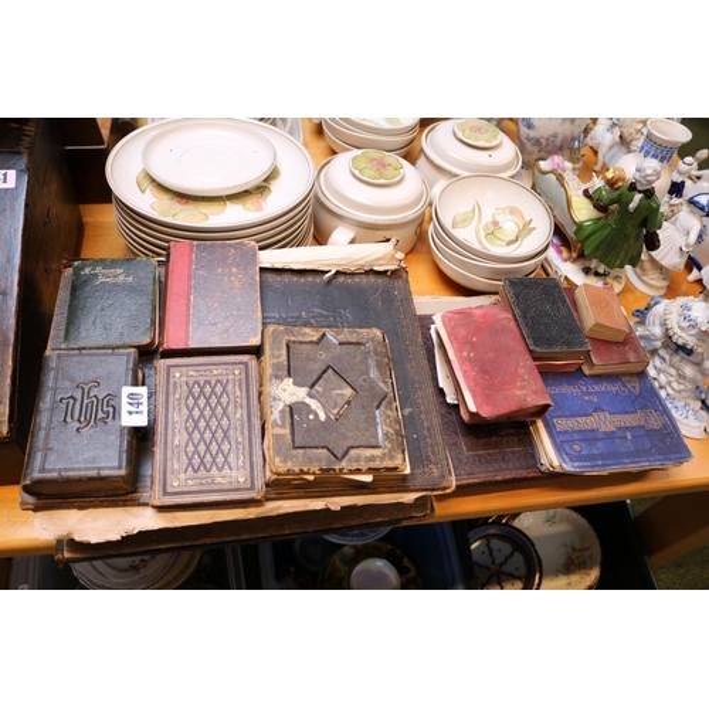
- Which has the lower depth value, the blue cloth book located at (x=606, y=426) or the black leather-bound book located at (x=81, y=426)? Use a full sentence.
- Of the blue cloth book located at (x=606, y=426) and the black leather-bound book located at (x=81, y=426), the one in front from the camera's view is the black leather-bound book.
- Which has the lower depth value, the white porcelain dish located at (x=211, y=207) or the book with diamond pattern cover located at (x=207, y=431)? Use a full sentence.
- Of the white porcelain dish located at (x=211, y=207) and the book with diamond pattern cover located at (x=207, y=431), the one in front from the camera's view is the book with diamond pattern cover.
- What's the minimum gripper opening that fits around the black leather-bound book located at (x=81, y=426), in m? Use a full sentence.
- The black leather-bound book located at (x=81, y=426) is approximately 0.099 m in width.
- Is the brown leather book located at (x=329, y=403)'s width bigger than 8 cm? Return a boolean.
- True
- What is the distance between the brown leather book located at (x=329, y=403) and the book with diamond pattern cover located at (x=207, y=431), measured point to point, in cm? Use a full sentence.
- distance from the brown leather book located at (x=329, y=403) to the book with diamond pattern cover located at (x=207, y=431) is roughly 12.6 cm
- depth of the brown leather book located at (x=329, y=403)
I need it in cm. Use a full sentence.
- The brown leather book located at (x=329, y=403) is at a depth of 90.8 cm.
